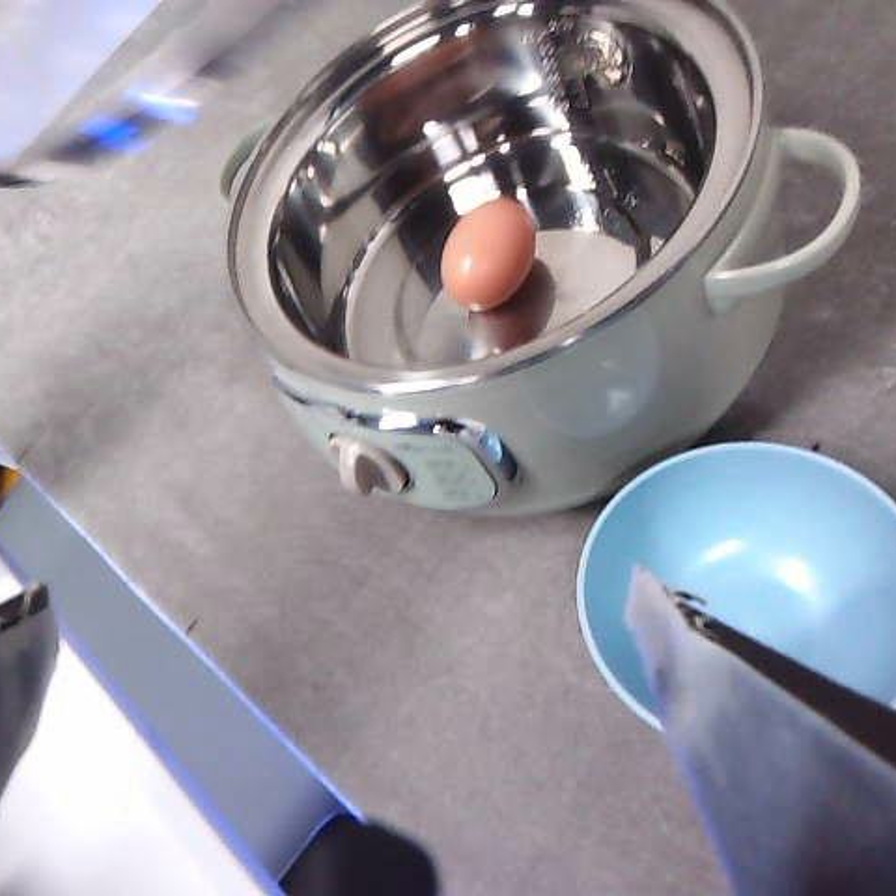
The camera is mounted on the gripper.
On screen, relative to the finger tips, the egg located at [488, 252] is higher.
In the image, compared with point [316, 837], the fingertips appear higher.
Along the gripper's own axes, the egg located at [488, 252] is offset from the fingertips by 0.066 m to the right, 0.012 m up and 0.296 m forward.
